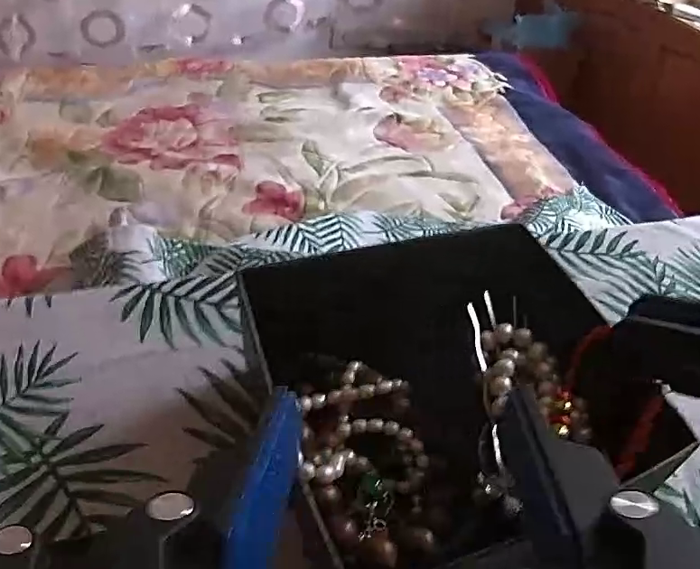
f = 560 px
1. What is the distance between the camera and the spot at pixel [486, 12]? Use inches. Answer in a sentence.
It's about 77.1 inches away.
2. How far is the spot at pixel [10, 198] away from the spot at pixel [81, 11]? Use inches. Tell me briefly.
Straight line: 47.3 inches.
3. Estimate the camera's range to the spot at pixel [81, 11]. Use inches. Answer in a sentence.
I'd estimate 62.3 inches.
